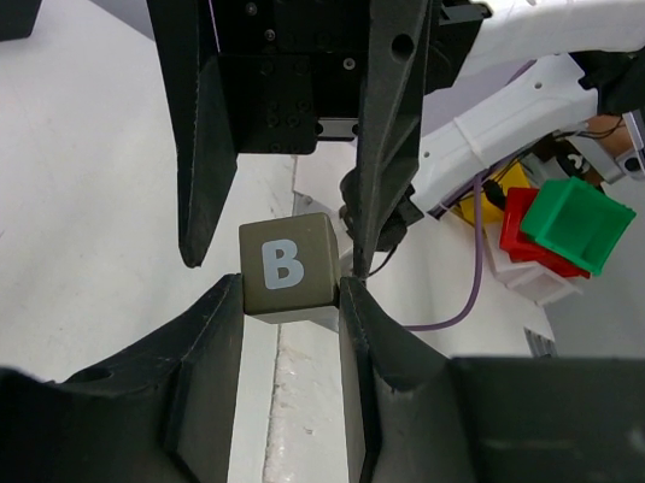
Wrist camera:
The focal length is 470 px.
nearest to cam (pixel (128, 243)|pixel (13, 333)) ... pixel (13, 333)
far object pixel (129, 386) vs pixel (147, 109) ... pixel (147, 109)
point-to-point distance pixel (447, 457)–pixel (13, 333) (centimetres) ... 39.2
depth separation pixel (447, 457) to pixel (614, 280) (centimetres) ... 161.7
